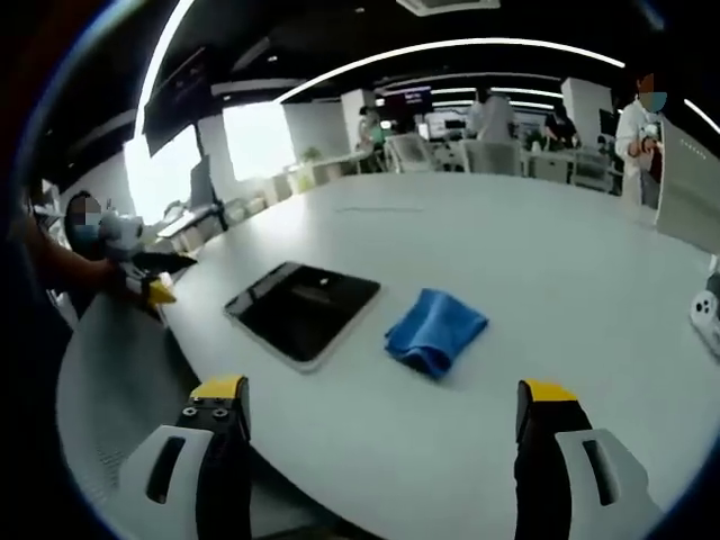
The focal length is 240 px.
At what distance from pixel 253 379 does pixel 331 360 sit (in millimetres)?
93

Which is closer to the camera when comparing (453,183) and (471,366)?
(471,366)

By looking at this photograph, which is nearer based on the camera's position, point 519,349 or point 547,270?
point 519,349

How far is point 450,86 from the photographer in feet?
14.28

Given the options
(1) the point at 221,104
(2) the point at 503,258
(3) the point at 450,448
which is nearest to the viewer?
(3) the point at 450,448

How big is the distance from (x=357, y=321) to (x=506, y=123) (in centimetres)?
242.7

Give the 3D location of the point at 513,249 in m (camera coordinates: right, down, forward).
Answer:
(0.241, -0.045, 0.358)

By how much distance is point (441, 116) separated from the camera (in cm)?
534.2

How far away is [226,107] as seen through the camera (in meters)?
3.37

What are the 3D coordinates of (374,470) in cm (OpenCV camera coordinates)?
(0.0, 14.6, 13.3)

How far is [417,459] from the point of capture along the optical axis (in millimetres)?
136

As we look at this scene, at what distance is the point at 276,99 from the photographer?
414.6cm

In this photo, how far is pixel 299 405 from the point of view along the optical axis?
191mm

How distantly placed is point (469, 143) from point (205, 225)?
6.130 feet

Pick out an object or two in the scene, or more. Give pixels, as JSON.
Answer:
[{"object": "mirror", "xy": [302, 309]}]

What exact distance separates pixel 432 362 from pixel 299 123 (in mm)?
6229

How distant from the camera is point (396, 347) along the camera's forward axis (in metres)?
0.23

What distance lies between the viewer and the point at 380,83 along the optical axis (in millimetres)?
4666
